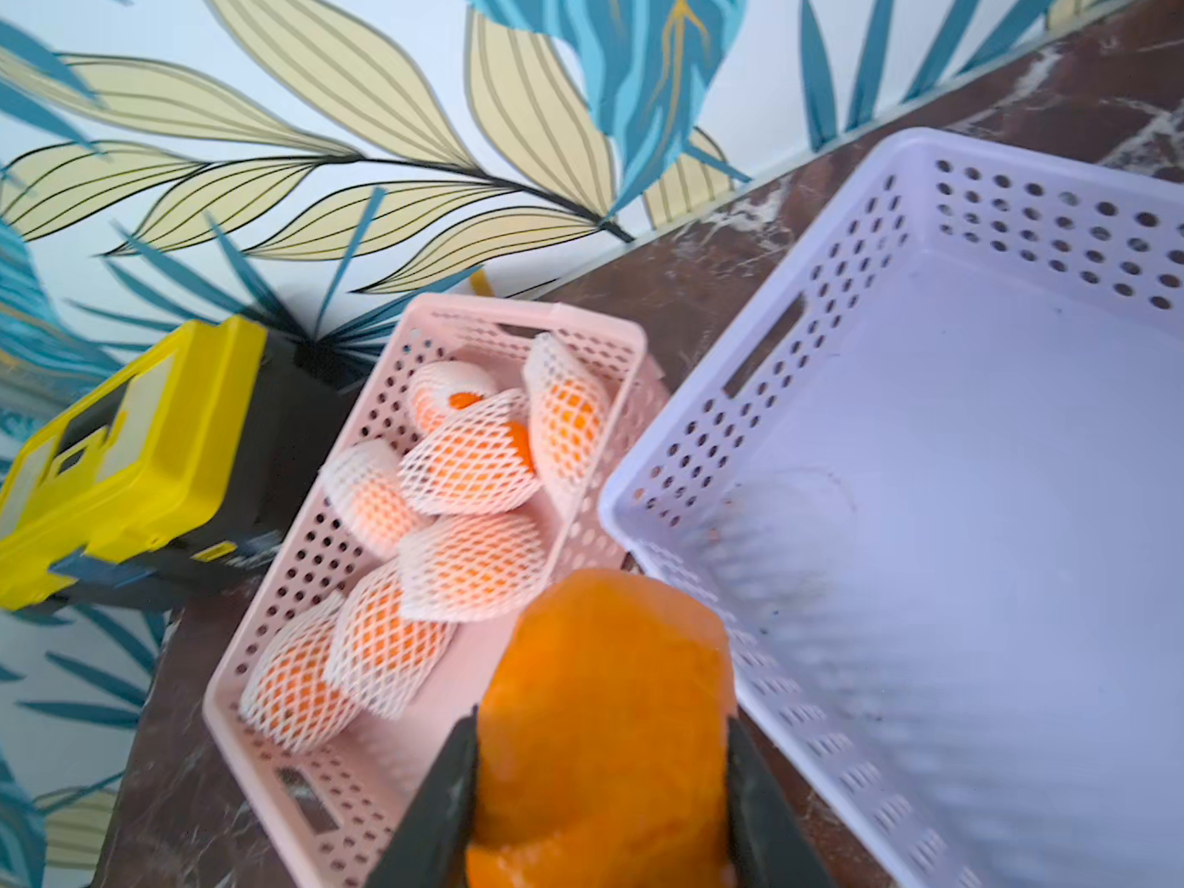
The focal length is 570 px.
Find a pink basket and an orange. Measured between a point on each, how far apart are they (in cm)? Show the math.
Pink basket: at (362, 772), depth ≈ 41.7 cm
Orange: at (600, 818), depth ≈ 7.4 cm
Offset in the image plane ≈ 25.6 cm
Depth offset = 41.7 - 7.4 = 34.3 cm
Straight-line distance = √(offset in the image plane² + depth offset²) = √(25.6² + 34.3²) = 42.8 cm
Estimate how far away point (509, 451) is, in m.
0.385
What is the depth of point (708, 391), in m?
0.310
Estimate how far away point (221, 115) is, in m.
0.423
